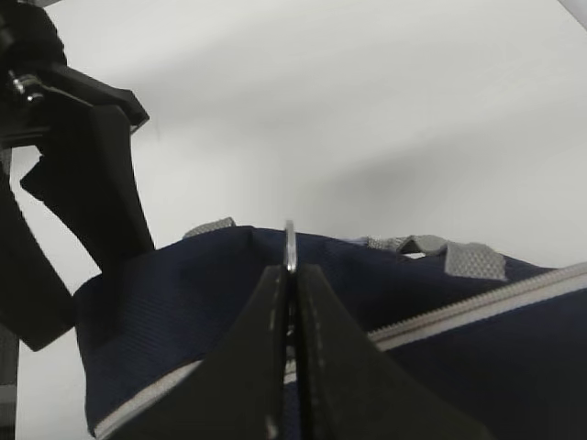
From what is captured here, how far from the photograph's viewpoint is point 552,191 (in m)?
0.37

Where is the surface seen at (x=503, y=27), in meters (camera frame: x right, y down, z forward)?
(0.214, -0.180, 0.465)

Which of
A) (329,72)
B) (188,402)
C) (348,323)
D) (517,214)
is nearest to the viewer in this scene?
(188,402)

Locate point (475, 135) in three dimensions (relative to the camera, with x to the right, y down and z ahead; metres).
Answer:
(0.164, -0.062, 0.412)

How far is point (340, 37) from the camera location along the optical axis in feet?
1.68

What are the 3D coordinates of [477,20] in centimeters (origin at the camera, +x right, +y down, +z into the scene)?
(19.2, -19.3, 47.8)

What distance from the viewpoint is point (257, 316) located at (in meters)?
0.09

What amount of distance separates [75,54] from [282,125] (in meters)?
0.34

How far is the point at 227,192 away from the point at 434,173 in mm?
196

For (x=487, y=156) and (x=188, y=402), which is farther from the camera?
(x=487, y=156)

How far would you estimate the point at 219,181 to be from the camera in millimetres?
453

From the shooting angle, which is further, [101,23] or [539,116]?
[101,23]

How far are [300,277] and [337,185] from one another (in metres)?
0.32

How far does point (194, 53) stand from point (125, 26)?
0.14 meters

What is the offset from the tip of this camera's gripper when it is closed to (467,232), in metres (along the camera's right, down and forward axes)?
(0.142, -0.002, 0.249)

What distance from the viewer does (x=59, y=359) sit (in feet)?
1.29

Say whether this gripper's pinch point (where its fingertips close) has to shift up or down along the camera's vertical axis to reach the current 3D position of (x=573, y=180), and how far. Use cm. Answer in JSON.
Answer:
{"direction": "up", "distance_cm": 4.4}

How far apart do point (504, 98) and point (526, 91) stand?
0.02 metres

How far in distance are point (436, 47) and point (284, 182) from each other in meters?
0.22

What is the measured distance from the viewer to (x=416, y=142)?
0.42 metres

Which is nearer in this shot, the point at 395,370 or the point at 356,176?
the point at 395,370

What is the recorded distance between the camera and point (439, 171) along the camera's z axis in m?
0.40

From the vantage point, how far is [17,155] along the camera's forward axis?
0.54m

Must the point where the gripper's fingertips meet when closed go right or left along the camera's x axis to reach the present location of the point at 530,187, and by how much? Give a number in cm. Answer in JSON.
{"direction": "right", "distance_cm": 19.6}

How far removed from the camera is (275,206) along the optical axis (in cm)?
42.3

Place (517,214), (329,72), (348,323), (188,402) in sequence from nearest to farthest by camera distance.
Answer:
(188,402) → (348,323) → (517,214) → (329,72)

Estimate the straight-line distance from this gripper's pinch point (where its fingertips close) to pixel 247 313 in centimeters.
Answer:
3.1
